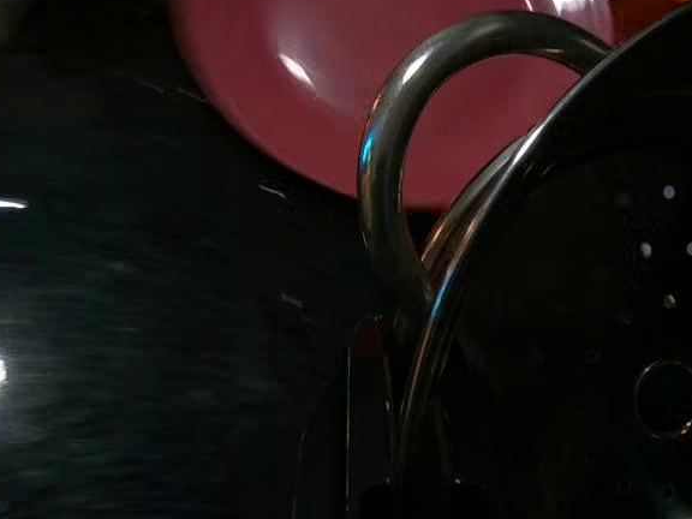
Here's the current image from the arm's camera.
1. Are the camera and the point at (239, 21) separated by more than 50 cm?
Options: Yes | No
No
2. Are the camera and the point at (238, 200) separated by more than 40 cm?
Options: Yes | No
No
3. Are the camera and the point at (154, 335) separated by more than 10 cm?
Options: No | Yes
Yes
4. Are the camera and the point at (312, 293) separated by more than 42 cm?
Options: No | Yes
No
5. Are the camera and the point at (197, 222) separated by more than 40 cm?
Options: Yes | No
No
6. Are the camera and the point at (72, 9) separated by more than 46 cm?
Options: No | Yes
No
